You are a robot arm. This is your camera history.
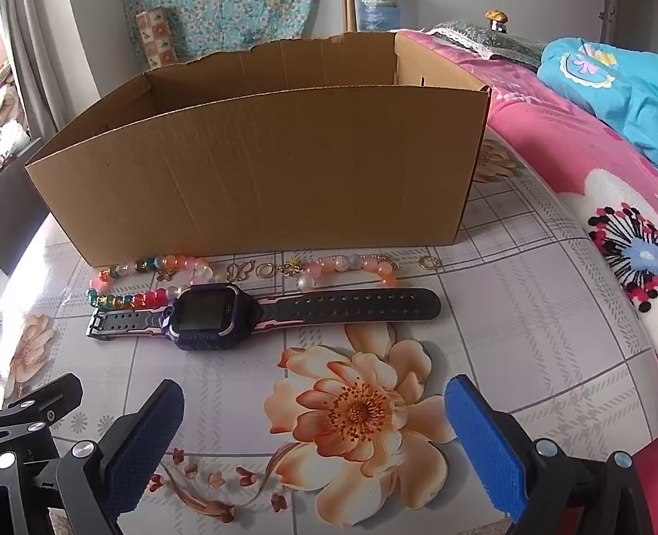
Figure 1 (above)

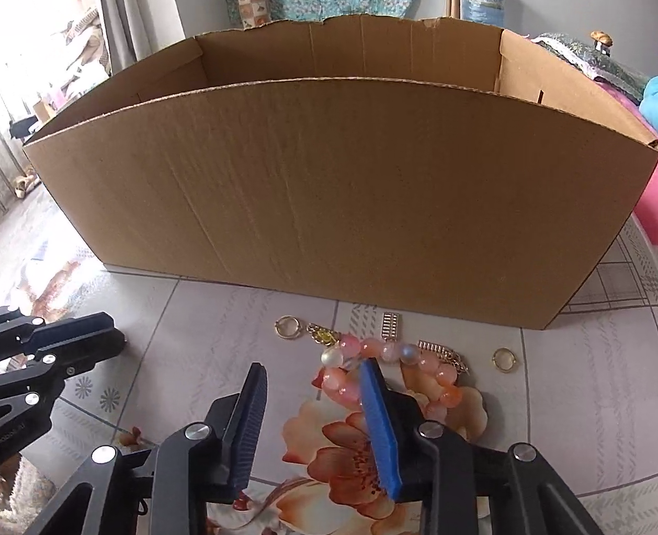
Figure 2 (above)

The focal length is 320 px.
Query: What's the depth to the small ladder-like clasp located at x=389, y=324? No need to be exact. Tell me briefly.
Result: That's 16 centimeters.
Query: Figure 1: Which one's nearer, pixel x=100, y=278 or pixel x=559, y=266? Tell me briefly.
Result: Pixel x=559, y=266, I think.
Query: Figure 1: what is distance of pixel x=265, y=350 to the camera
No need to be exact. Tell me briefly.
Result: Somewhere near 17 centimeters.
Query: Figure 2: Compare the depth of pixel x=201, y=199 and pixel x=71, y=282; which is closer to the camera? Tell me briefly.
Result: pixel x=201, y=199
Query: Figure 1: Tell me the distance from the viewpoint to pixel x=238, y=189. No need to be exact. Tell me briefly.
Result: Roughly 18 centimeters.
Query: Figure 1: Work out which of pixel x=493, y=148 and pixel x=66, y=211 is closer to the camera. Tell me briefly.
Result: Pixel x=66, y=211 is nearer.
